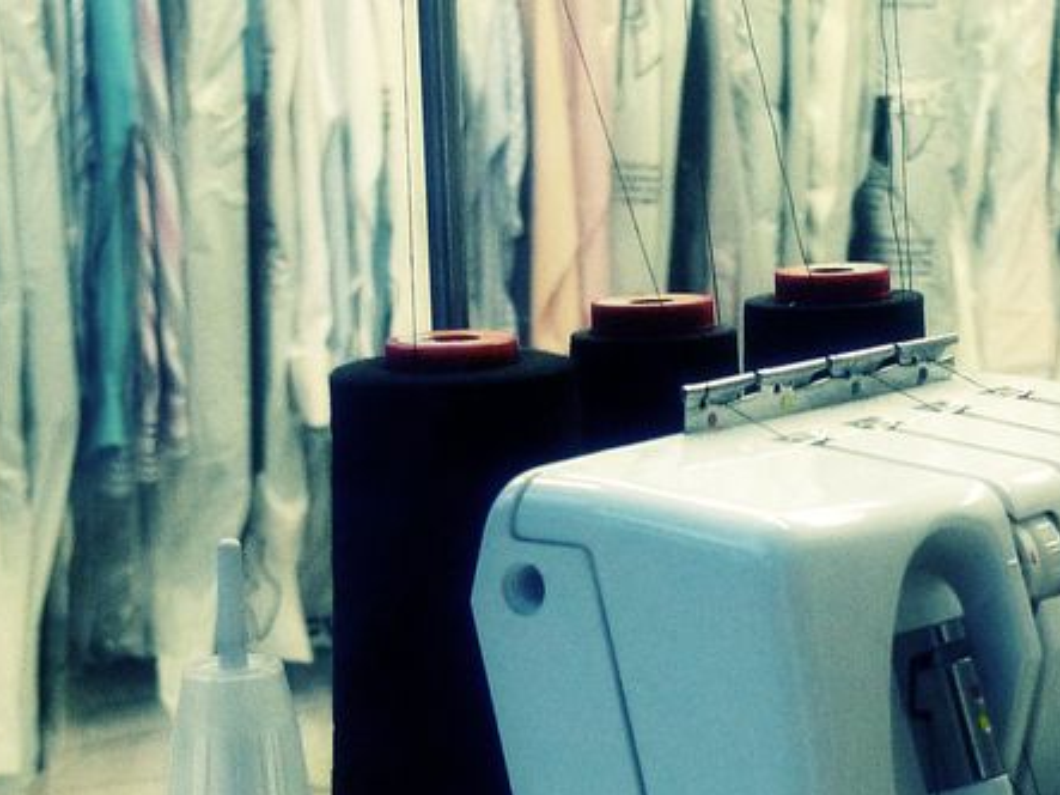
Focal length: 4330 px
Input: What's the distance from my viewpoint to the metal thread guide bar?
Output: Maybe 36.8 inches.
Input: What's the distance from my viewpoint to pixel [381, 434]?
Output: Maybe 35.2 inches.
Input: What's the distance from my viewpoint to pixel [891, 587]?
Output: Maybe 33.2 inches.
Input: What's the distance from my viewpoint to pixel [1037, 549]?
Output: Maybe 35.0 inches.
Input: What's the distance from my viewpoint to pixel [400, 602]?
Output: Maybe 35.6 inches.
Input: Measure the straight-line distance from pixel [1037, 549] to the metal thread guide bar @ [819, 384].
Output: My estimate is 3.0 inches.
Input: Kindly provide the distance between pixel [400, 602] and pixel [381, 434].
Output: ~1.4 inches
